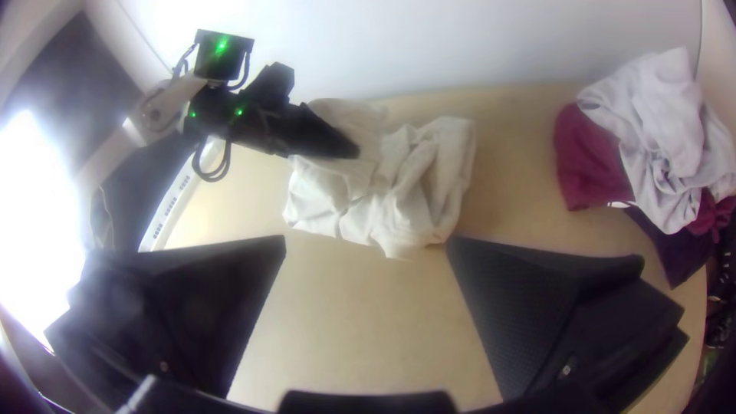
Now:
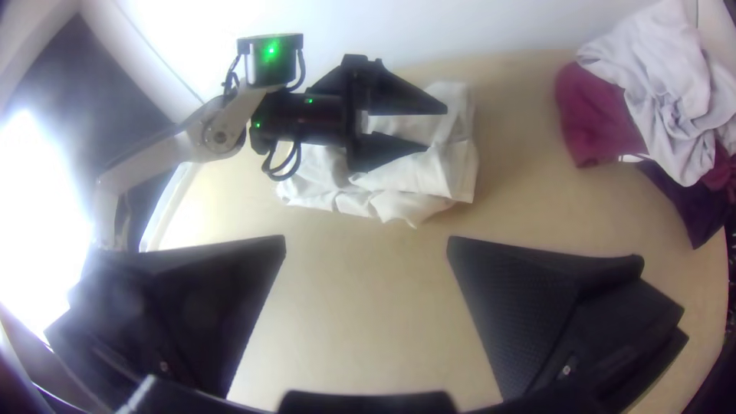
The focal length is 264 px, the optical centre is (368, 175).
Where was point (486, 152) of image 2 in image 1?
[483, 191]
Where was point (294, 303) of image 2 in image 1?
[296, 322]
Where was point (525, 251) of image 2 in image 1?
on the gripper
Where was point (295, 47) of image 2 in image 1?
moved
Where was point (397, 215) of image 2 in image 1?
[398, 249]
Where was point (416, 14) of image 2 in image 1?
[423, 40]
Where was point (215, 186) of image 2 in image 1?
[216, 198]
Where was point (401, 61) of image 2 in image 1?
[405, 85]
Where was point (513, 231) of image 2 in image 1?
hidden
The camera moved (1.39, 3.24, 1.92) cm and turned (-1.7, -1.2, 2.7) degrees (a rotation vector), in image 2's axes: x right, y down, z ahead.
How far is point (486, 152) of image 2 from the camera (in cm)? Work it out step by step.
Same point in image 1: (483, 191)
Lens distortion: too large to triangulate
Depth by eye ≈ 30.9 cm
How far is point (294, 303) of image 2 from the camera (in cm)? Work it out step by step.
Same point in image 1: (296, 322)
Lens distortion: too large to triangulate
Depth by eye ≈ 30.7 cm
